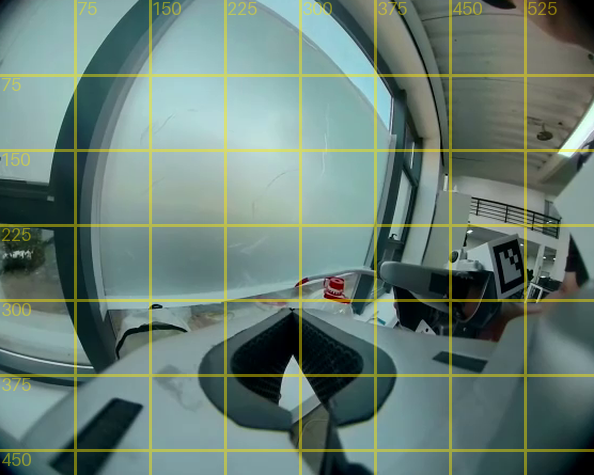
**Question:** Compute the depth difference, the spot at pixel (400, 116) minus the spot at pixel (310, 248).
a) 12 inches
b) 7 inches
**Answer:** a)

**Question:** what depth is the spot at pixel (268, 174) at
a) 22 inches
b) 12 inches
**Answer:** a)

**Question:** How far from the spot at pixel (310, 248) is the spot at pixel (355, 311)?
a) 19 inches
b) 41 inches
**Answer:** b)

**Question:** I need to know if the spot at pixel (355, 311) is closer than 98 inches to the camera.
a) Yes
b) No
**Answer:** a)

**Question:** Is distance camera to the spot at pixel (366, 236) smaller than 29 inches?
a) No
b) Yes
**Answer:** a)

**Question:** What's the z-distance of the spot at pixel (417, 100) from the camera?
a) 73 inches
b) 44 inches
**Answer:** b)

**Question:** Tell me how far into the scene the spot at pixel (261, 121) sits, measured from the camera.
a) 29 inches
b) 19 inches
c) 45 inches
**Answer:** b)

